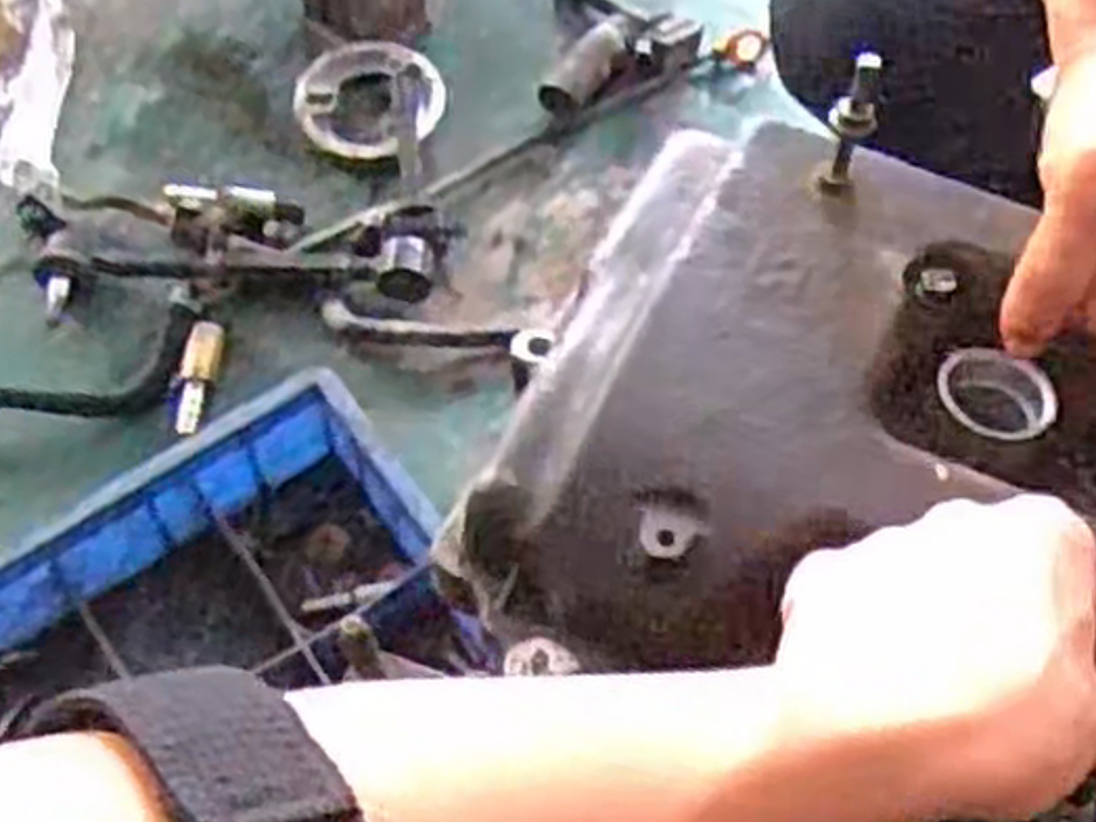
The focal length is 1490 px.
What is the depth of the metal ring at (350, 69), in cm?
119.8
